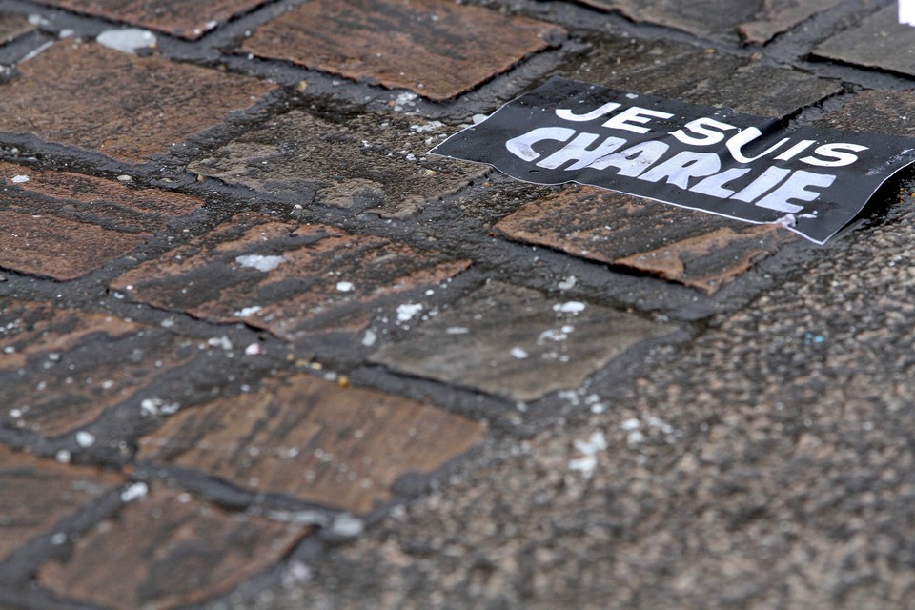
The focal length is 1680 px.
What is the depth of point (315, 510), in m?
0.716
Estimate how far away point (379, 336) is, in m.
0.802
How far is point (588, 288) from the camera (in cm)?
82.6
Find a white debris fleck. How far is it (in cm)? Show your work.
Position in the image: (127, 39)
Edges: (95, 39), (156, 41)
Apparent size = √((156 − 95)² + (41 − 39)²) = 61 px
Actual size ≈ 3.9 cm
Depth = focal length × actual size / apparent size = 1680 × 3.9 / 61 = 107.4 cm
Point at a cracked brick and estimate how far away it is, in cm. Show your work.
Position in the image: (286, 276)
Edges: (111, 285), (469, 265)
Apparent size = √((469 − 111)² + (285 − 265)²) = 359 px
Actual size ≈ 17.9 cm
Depth = focal length × actual size / apparent size = 1680 × 17.9 / 359 = 83.8 cm
